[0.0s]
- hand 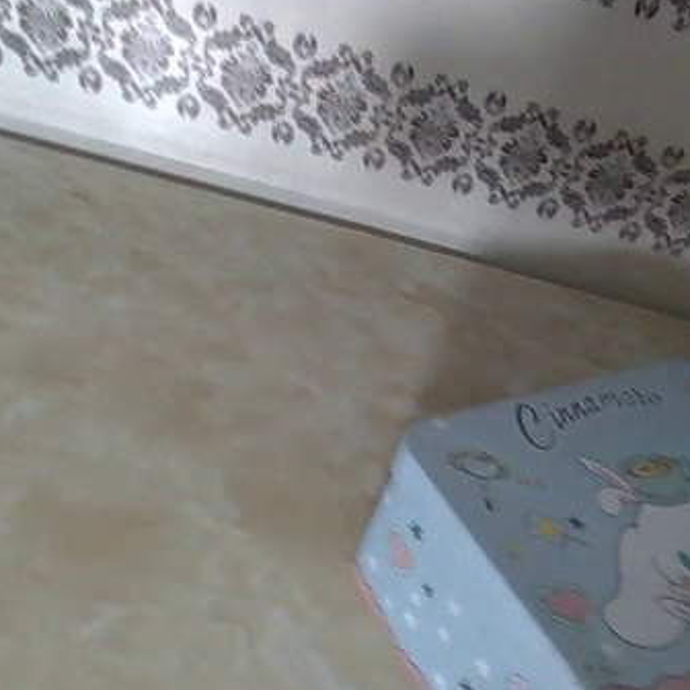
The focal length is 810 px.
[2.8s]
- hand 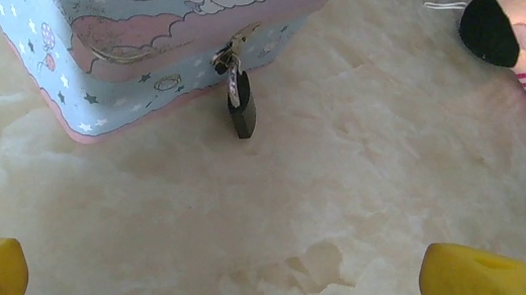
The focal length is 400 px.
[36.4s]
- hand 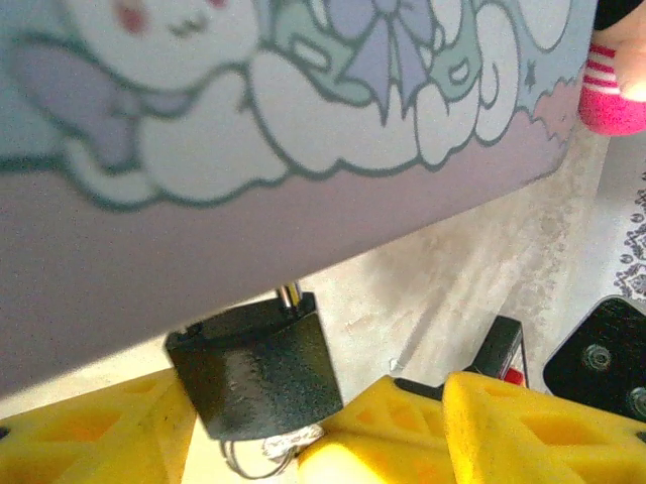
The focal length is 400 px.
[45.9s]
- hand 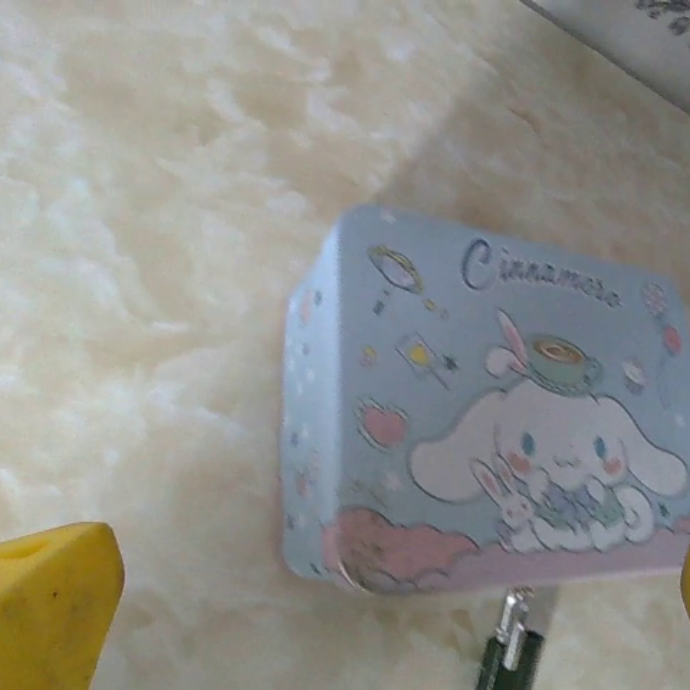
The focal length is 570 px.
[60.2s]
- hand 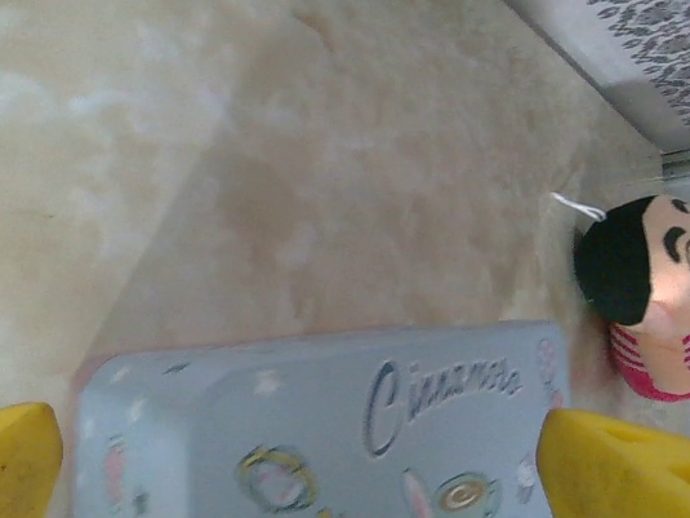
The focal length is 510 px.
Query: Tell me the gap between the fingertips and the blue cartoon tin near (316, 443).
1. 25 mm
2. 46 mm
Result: 1. 25 mm
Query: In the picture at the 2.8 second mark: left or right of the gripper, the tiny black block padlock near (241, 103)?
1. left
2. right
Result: 2. right
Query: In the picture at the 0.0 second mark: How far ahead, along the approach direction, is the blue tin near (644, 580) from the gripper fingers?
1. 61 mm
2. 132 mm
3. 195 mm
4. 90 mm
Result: 2. 132 mm
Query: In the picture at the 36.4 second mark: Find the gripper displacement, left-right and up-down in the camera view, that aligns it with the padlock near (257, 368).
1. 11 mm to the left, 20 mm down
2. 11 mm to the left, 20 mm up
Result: 2. 11 mm to the left, 20 mm up
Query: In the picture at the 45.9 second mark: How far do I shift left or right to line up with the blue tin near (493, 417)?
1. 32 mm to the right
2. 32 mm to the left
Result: 1. 32 mm to the right
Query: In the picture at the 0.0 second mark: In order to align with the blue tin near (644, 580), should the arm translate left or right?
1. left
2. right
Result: 2. right
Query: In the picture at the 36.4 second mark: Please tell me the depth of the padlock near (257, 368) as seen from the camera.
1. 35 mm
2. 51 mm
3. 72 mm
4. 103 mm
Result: 3. 72 mm
